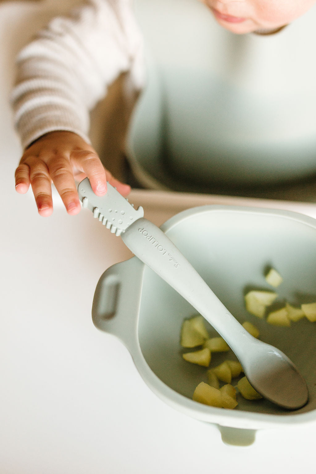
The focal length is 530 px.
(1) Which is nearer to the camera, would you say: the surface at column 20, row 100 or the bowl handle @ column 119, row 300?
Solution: The bowl handle @ column 119, row 300
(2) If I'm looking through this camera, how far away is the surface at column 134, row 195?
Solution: 35 cm
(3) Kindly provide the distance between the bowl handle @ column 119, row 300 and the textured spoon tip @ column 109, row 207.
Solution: 5 cm
